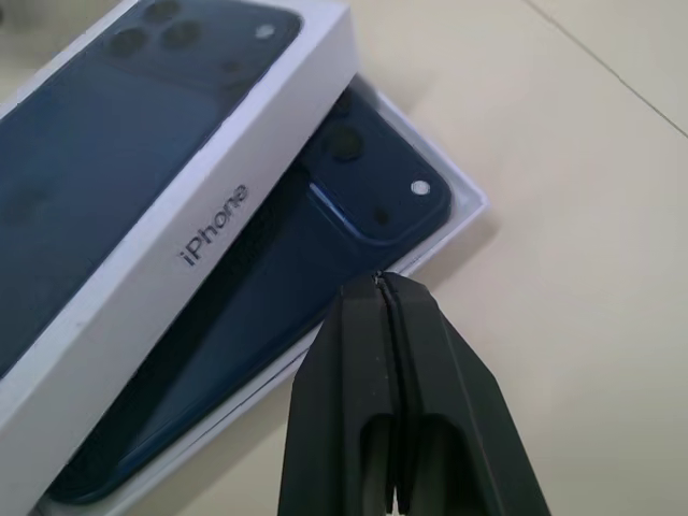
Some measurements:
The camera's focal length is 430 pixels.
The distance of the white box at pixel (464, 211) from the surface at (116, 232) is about 10.7 centimetres.
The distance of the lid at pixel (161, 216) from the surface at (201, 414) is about 5.8 centimetres.
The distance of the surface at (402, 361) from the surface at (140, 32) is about 14.7 centimetres.
